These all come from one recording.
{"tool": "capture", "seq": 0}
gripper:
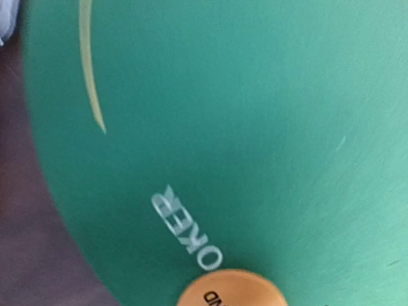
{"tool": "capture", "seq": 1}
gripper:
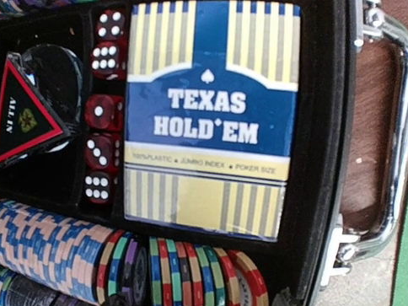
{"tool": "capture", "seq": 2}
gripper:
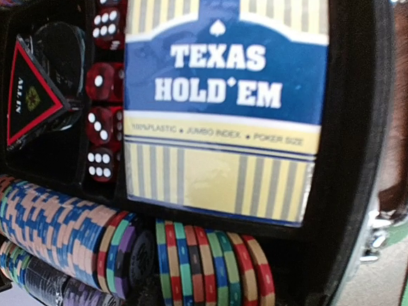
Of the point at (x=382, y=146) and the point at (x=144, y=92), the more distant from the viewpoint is the point at (x=144, y=92).
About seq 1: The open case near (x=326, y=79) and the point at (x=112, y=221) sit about 10.4 cm from each other.
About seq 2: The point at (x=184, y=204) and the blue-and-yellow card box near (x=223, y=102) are 3.7 cm apart.
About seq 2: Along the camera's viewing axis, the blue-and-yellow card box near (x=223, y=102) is 6.9 cm out.
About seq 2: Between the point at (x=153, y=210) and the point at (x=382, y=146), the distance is 7.8 cm.
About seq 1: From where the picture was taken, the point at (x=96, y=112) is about 11.9 cm away.
